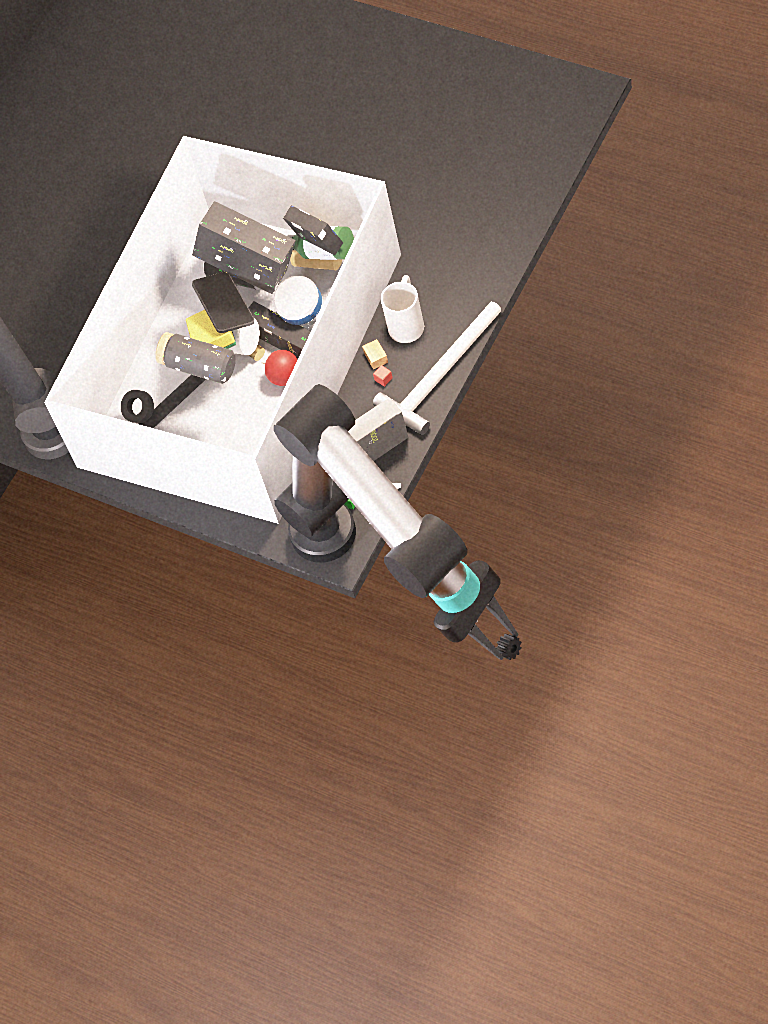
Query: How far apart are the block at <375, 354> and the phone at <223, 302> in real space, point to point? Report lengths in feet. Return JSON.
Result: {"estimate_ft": 1}
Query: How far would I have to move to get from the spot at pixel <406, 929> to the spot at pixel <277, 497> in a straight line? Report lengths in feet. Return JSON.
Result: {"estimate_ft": 4}
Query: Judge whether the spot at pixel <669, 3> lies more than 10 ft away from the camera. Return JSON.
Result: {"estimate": true}
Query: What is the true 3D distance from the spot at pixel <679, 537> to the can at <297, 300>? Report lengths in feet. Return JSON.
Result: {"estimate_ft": 4}
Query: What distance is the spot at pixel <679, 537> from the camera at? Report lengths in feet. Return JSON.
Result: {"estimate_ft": 16}
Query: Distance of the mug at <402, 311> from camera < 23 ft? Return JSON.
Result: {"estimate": true}
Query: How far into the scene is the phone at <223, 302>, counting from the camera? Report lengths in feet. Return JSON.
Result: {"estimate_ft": 13}
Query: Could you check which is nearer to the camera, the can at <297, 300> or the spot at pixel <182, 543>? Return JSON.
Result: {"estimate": "can at <297, 300>"}
